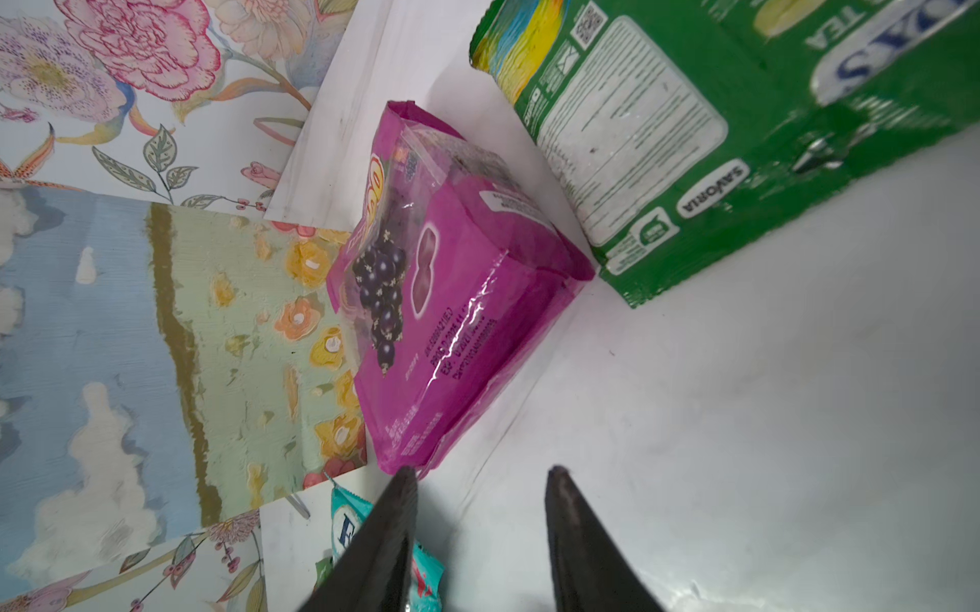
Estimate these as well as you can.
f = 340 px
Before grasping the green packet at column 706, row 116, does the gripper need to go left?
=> no
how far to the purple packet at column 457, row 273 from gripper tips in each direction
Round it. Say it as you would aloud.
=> left by one centimetre, up by three centimetres and forward by six centimetres
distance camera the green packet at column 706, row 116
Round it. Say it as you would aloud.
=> eleven centimetres
